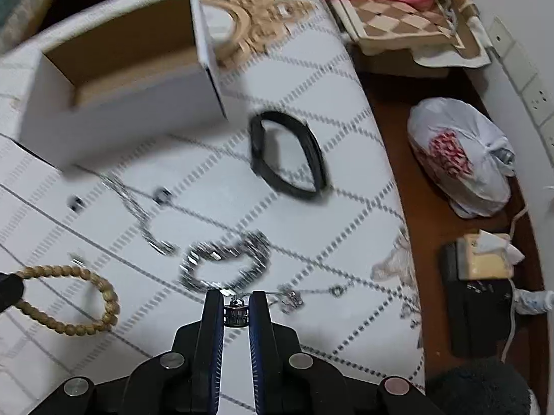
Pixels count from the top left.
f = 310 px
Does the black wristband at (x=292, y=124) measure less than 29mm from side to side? no
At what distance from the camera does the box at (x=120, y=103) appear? 214mm
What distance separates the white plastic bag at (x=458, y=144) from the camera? 469mm
